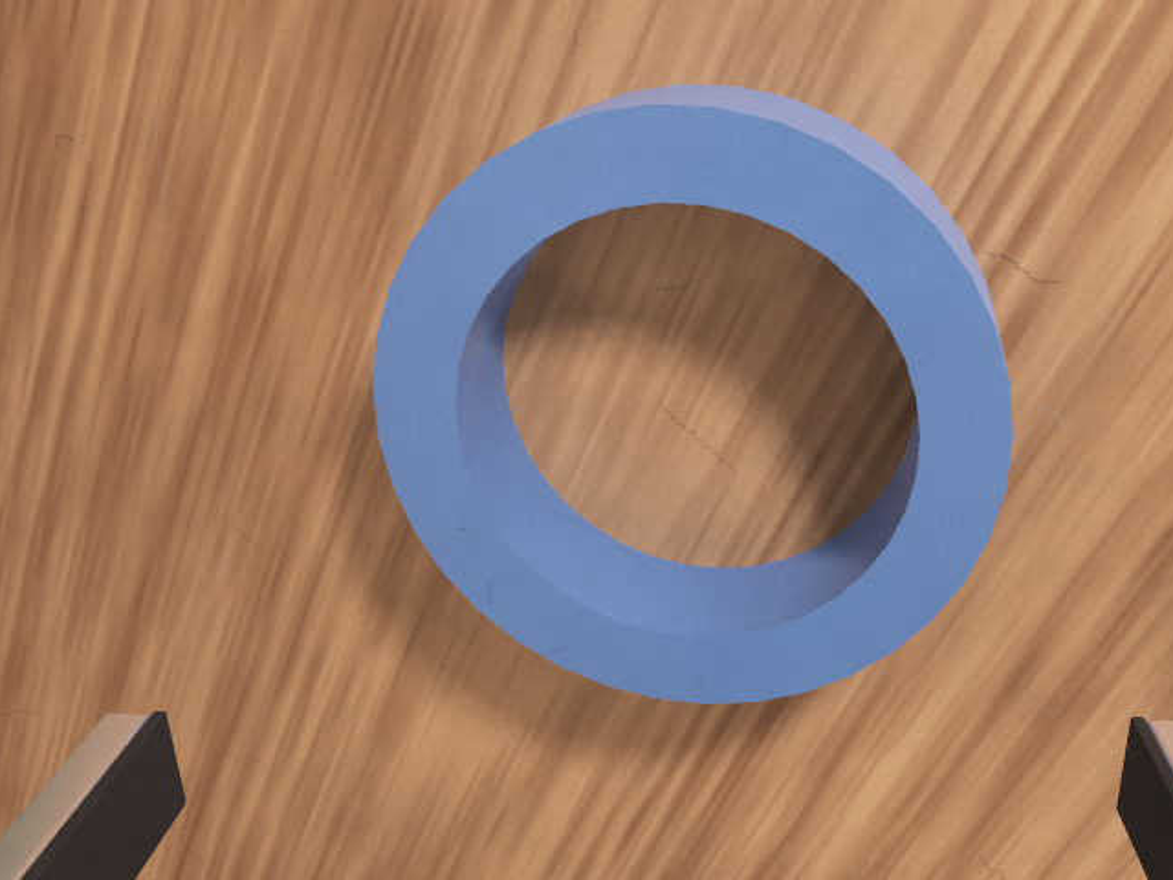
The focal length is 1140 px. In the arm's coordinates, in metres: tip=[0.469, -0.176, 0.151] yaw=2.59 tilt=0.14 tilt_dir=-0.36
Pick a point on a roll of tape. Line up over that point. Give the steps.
Roll of tape: pixel (605, 580)
Where the gripper would land: (756, 423)
Offset right in the image ≈ -0.026 m
Offset up in the image ≈ -0.027 m
Image right, in the arm's axes = (cos(yaw), sin(yaw)) = (cos(2.59), sin(2.59)) = (-0.852, 0.524)
Image up, in the arm's axes = (-sin(yaw), cos(yaw)) = (-0.524, -0.852)
Move = offset right * image right + offset up * image up = -0.026 * (-0.852, 0.524) + (-0.027) * (-0.524, -0.852) = (0.036, 0.009) m
Goal = tip + move = (0.469, -0.176) + (0.036, 0.009) = (0.505, -0.167) m
Distance to move = sqrt(0.036^2 + 0.009^2) = 0.037 m
Already lined up (within 0.02 m)? 0.037 >= 0.02, so no
